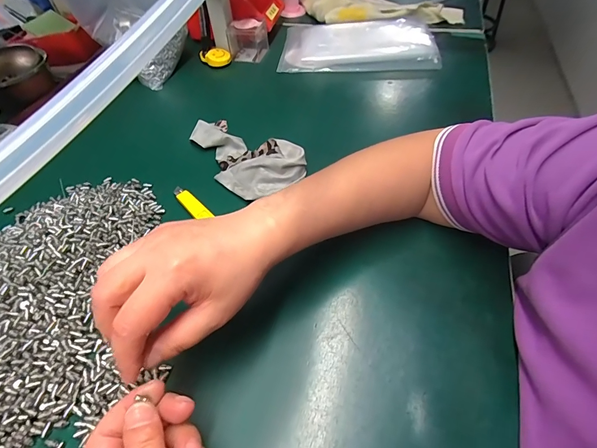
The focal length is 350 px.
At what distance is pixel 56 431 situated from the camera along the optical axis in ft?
0.833

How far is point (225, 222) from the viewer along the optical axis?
0.809 ft

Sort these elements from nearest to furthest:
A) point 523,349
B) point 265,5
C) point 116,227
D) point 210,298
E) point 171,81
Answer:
point 210,298 → point 523,349 → point 116,227 → point 171,81 → point 265,5

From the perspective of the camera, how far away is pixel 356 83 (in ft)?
1.773

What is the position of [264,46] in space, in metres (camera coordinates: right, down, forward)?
(-0.065, -0.338, 0.641)

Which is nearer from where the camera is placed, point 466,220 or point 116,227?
point 466,220

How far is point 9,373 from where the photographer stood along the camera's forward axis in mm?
266

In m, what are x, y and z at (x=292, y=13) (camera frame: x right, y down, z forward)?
(-0.013, -0.457, 0.729)

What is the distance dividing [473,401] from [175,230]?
0.237 meters

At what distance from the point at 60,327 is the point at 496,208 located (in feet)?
1.221

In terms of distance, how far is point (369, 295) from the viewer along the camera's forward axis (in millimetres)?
310

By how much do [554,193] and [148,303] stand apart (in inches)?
10.58

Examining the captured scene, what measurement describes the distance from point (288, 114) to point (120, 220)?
291 mm

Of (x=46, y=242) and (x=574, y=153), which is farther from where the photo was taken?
(x=46, y=242)

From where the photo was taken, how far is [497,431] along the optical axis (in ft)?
0.791

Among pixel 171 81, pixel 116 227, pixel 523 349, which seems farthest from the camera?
pixel 171 81

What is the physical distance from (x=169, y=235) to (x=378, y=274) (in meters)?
0.189

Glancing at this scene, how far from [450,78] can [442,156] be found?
0.277 meters

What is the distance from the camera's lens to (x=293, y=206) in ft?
0.859

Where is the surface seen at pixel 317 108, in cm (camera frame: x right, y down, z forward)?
(2.8, -17.8, 52.6)

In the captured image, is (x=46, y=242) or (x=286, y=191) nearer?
(x=286, y=191)

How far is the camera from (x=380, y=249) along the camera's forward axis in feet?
1.098

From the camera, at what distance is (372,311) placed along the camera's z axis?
0.301m
